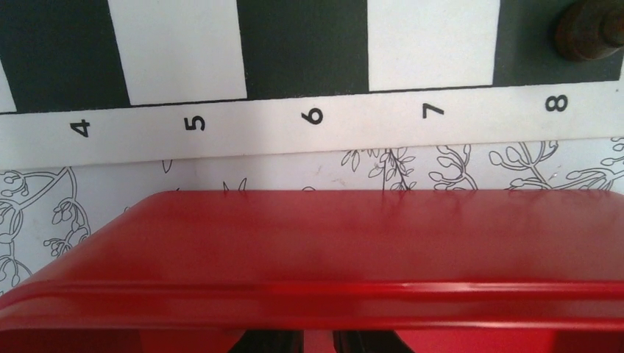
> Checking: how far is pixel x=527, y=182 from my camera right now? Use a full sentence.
Pixel x=527, y=182 appears at a camera distance of 4.1 in.
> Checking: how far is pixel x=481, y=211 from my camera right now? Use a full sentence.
Pixel x=481, y=211 appears at a camera distance of 3.5 in.
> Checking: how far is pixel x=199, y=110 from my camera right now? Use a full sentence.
Pixel x=199, y=110 appears at a camera distance of 3.9 in.
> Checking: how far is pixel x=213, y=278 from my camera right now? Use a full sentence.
Pixel x=213, y=278 appears at a camera distance of 2.4 in.
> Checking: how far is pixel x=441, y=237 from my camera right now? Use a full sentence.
Pixel x=441, y=237 appears at a camera distance of 3.0 in.
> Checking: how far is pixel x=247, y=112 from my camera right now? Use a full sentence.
Pixel x=247, y=112 appears at a camera distance of 3.9 in.
